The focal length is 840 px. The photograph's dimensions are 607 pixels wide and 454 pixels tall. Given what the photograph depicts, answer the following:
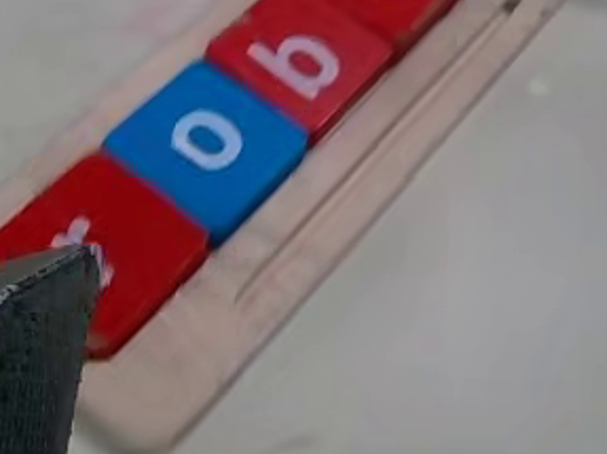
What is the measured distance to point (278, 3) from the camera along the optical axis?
0.610ft

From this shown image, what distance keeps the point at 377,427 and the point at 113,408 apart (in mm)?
46

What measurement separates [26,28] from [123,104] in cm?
3.1

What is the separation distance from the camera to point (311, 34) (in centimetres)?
18.3

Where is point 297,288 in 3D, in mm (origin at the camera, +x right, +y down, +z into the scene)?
(-1, 12, 158)

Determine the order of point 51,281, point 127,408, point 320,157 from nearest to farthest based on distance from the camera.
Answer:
point 51,281
point 127,408
point 320,157

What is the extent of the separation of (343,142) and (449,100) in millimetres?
28

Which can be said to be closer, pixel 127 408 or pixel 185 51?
pixel 127 408

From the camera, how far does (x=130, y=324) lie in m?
0.149

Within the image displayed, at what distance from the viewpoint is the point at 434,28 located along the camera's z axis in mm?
193

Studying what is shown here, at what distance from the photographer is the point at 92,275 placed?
104mm

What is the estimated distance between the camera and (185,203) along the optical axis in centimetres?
16.0

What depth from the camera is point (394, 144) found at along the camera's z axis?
0.177 meters

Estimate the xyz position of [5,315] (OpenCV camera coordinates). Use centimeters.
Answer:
(-2.7, 0.8, 7.6)

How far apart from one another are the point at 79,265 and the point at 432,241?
0.286 feet

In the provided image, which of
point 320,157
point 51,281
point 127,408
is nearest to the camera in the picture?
point 51,281

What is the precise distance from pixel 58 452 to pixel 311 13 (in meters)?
0.124

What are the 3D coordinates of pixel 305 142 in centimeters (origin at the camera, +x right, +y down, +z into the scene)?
(0.0, -1.7, 17.1)

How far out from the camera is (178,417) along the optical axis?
5.70 inches

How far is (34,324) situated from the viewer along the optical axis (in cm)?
8.3

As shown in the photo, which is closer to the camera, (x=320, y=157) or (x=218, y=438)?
(x=218, y=438)

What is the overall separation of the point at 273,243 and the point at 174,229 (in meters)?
0.019
